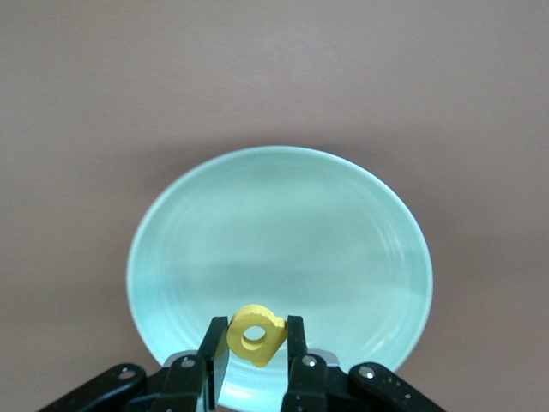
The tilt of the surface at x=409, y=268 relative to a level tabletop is 36 deg.
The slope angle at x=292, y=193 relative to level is 12 deg.
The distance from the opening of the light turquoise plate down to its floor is 2.2 cm.
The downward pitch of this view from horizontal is 74 deg.
